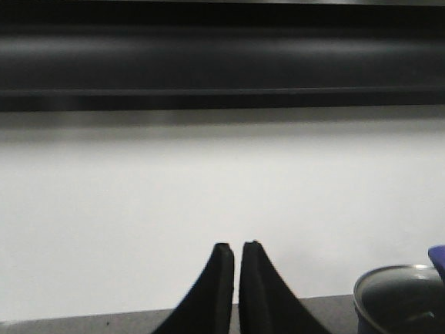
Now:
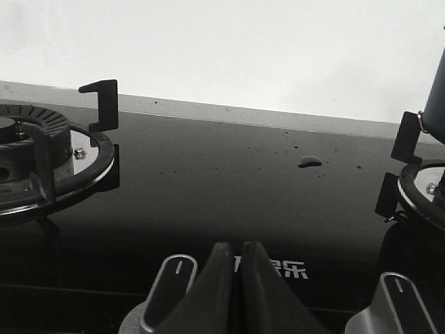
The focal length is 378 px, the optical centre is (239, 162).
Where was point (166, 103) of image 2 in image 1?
[118, 322]
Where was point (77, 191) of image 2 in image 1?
out of view
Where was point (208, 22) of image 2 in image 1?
[151, 239]
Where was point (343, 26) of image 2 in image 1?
[278, 221]
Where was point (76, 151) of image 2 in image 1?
out of view
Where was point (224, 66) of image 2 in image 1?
[172, 273]
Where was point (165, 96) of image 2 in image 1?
[117, 309]
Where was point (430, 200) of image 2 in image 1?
out of view
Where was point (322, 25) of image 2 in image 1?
[258, 223]
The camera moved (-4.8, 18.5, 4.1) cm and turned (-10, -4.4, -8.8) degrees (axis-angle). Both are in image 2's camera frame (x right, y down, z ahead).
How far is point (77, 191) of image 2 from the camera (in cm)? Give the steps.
Match in image 1: out of view, so can't triangulate
Depth ~ 29.5 cm
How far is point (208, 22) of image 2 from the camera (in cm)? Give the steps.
Match in image 1: (151, 239)
Lens distortion: small
With the camera's turn undone = (151, 239) rotated by (10, 4.4, 8.8) degrees = (177, 160)
Shift in y = 160 - 22 = 138 px
Pixels from centre = 160 - 162 = -2 px
Depth = (focal length * move down - pixels from centre * move ahead) / shift = (378 * 18.5 - (-2) * 4.1) / 138 = (6993 - (-8.2)) / 138 = 7001.2 / 138 = 50.7 cm
